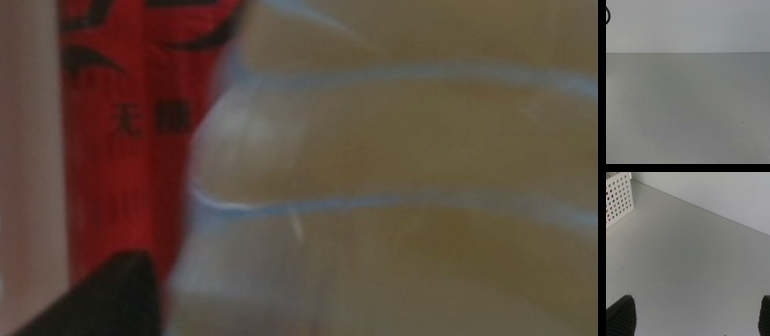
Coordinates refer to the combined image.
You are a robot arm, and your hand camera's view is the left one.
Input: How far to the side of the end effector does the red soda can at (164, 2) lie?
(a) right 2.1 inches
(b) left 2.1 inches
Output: (b)
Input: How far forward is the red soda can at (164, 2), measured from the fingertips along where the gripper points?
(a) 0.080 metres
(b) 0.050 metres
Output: (a)
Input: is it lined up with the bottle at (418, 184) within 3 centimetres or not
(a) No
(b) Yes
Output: (b)
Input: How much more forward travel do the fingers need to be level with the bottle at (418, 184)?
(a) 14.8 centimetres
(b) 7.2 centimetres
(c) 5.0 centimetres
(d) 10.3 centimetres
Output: (b)
